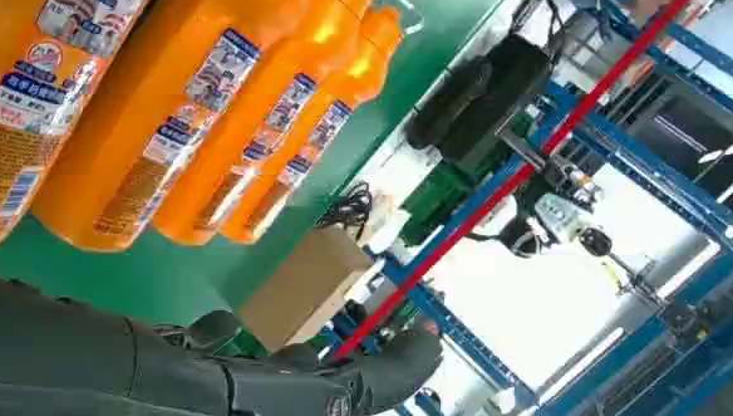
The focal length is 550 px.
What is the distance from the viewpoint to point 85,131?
13.04 inches

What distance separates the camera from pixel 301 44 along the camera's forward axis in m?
0.415

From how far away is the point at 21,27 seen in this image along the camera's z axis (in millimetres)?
226

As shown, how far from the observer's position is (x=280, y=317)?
3.299 ft

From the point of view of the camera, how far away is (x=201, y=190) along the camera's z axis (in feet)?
1.457

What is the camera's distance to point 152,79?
32.9 cm

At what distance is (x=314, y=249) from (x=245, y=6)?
0.699 meters

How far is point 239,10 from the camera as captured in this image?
0.329 m

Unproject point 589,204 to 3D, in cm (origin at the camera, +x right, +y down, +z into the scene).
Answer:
(175.0, -2.7, 452.9)

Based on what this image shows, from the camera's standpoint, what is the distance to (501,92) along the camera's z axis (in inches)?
41.39

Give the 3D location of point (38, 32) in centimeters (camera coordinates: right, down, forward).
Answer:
(-14.8, -8.0, 23.0)

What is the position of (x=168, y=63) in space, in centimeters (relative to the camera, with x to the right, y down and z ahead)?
(-12.4, -9.0, 32.9)

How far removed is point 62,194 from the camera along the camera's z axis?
0.336m
